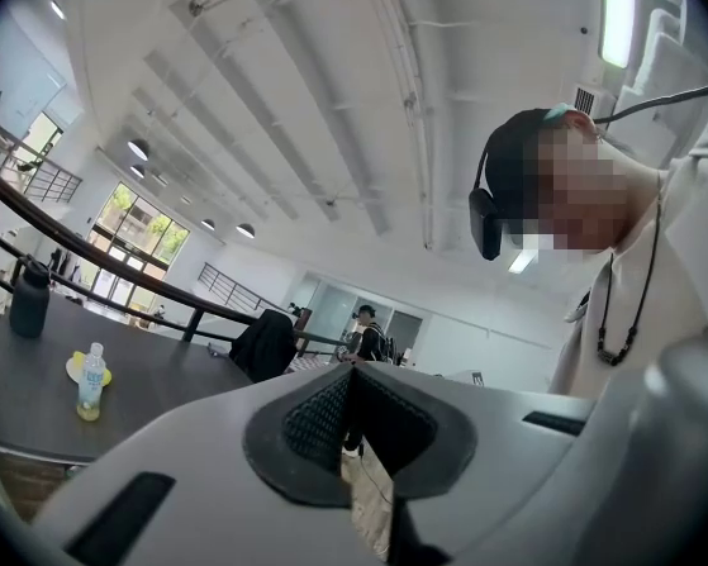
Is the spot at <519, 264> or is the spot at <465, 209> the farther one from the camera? the spot at <465, 209>
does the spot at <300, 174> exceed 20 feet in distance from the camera nope
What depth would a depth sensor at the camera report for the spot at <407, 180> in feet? ~7.2 feet
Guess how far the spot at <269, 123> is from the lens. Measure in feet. ~6.5 feet
